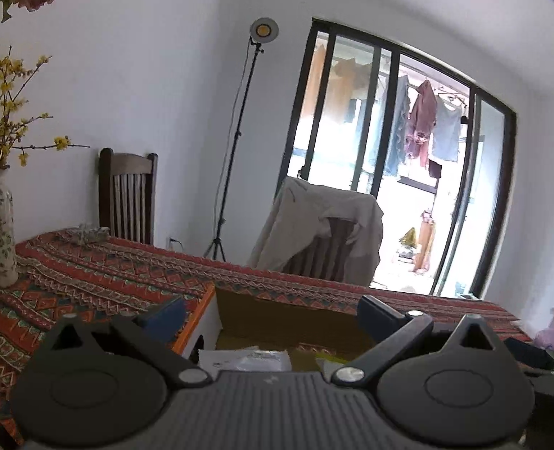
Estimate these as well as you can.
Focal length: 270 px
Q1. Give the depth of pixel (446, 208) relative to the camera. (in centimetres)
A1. 344.0 cm

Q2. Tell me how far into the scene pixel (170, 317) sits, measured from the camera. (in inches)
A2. 4.3 in

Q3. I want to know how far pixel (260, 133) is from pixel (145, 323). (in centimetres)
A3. 187.6 cm

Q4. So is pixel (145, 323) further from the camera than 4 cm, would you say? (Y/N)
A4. Y

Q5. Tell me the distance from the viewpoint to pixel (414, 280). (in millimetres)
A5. 3360 mm

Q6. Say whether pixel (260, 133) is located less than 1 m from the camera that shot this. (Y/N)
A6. N

